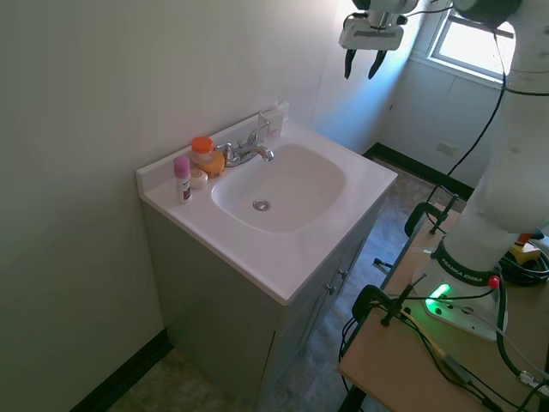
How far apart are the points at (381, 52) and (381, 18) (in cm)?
12.5
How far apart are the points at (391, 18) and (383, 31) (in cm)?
5.0
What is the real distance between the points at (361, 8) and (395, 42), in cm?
24.0
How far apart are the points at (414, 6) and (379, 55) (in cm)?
21.2
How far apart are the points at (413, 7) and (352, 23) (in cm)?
16.9
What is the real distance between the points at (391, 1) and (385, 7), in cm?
1.9
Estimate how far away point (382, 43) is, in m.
1.03
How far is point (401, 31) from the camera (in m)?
1.01
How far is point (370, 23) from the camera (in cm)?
98.2
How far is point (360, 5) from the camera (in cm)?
84.9
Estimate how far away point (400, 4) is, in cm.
84.9
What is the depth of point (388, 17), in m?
0.95
